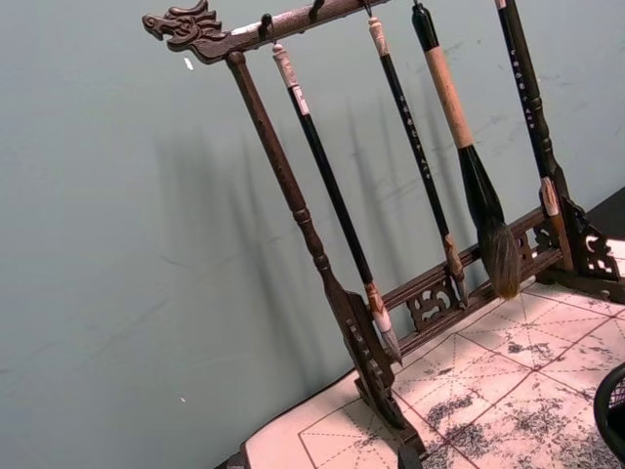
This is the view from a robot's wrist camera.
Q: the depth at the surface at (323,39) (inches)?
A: Looking through the camera, the surface at (323,39) is about 18.4 in away.
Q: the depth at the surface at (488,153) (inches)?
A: Looking through the camera, the surface at (488,153) is about 22.9 in away.
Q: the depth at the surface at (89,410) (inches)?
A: Looking through the camera, the surface at (89,410) is about 17.2 in away.
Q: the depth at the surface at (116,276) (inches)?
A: Looking through the camera, the surface at (116,276) is about 16.9 in away.
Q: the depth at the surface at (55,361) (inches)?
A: Looking through the camera, the surface at (55,361) is about 16.5 in away.
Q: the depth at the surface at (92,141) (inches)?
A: Looking through the camera, the surface at (92,141) is about 16.0 in away.
